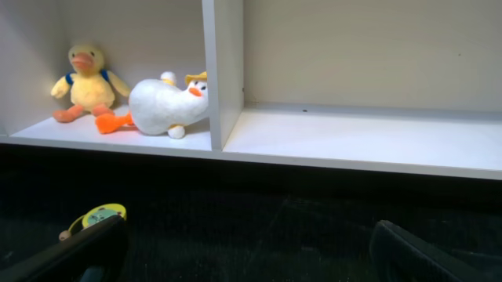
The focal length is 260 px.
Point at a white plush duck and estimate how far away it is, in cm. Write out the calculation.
Position in the image: (164, 106)
Edge pixels: (152, 79), (152, 134)
Size in the image = 134 - 79 = 55 px
Actual size ≈ 7.4 cm
Distance from the camera = focal length * actual size / size in the image = 260 * 7.4 / 55 = 35.0 cm
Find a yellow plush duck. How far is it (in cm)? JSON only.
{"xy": [83, 84], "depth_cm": 41.5}
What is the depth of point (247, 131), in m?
0.380
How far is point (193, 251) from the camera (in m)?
0.294
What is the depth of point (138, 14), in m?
0.429
